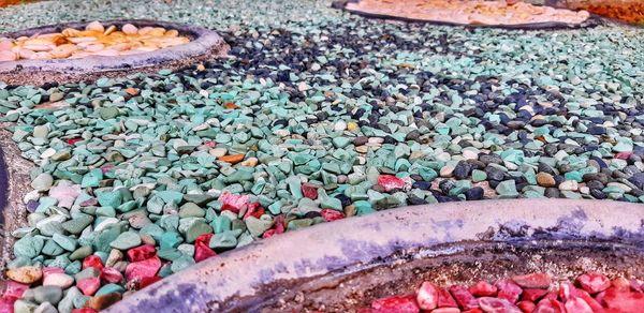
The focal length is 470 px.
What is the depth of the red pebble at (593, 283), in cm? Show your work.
Edge pixels: (577, 285), (610, 281)
Actual span ≈ 2.6 cm
Span in the image = √((610 - 577)² + (285 - 281)²) = 33 px
Distance from the camera = focal length · actual span / span in the image = 470 · 2.6 / 33 = 37.0 cm
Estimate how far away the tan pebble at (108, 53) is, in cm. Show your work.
Edge pixels: (94, 53), (120, 53)
Actual span ≈ 5.0 cm
Span in the image = 120 - 94 = 26 px
Distance from the camera = focal length · actual span / span in the image = 470 · 5.0 / 26 = 90.4 cm
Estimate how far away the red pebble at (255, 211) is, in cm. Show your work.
Edge pixels: (244, 213), (265, 213)
Actual span ≈ 1.8 cm
Span in the image = 265 - 244 = 21 px
Distance from the camera = focal length · actual span / span in the image = 470 · 1.8 / 21 = 40.3 cm
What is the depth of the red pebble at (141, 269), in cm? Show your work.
Edge pixels: (124, 273), (162, 264)
Actual span ≈ 2.9 cm
Span in the image = √((162 - 124)² + (273 - 264)²) = 39 px
Distance from the camera = focal length · actual span / span in the image = 470 · 2.9 / 39 = 34.9 cm
